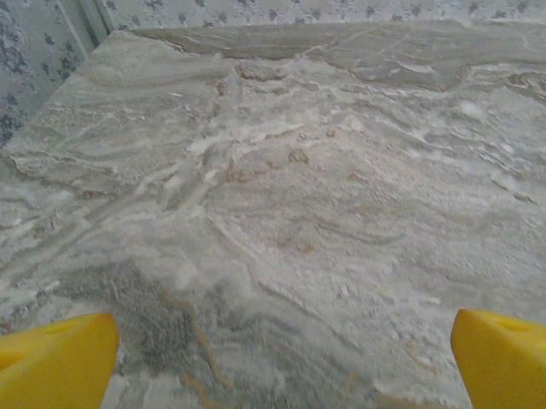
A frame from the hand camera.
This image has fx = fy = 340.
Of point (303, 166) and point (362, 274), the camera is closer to point (362, 274).
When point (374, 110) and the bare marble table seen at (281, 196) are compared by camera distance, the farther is point (374, 110).
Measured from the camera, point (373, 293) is 0.165 meters away.
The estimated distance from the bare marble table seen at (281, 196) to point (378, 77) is 0.159 meters.
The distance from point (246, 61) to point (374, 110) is 0.141 meters.
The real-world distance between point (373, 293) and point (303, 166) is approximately 0.098 meters.
